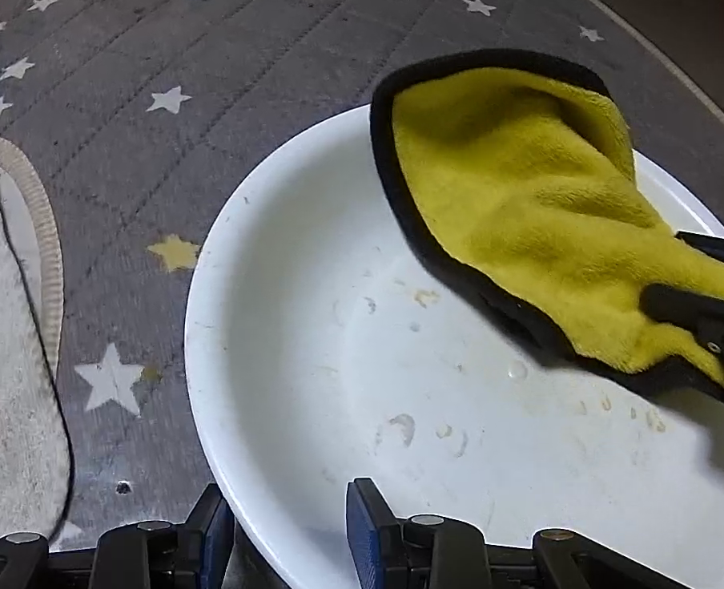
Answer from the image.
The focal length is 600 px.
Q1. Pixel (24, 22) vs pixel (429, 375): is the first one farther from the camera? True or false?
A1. True.

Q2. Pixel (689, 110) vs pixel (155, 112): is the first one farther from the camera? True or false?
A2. True.

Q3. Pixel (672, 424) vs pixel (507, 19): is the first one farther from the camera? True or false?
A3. False.

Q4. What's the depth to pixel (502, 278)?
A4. About 0.221 metres.

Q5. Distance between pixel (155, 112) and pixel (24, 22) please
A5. About 0.172 metres.

